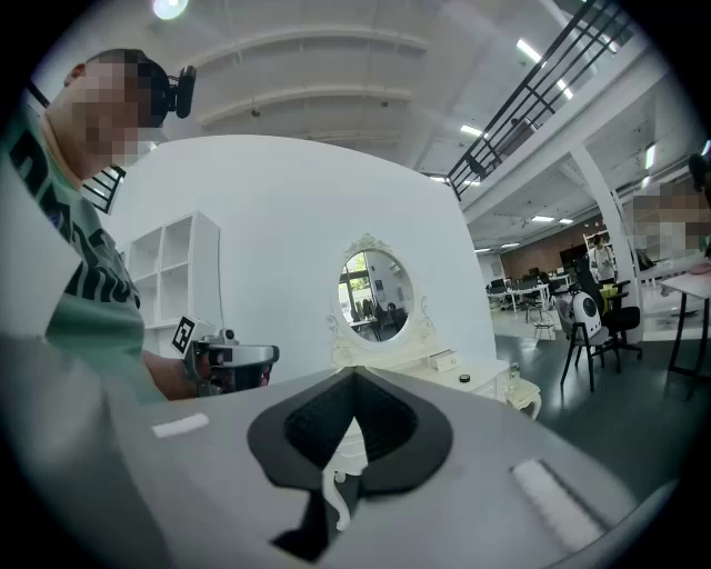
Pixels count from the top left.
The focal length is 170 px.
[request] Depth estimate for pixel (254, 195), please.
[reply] 958 mm.
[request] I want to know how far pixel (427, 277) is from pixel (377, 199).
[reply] 628 mm.
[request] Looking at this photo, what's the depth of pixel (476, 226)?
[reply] 3193 mm.
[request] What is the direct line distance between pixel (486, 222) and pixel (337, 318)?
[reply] 4084 mm.
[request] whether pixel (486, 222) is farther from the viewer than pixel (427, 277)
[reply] Yes.
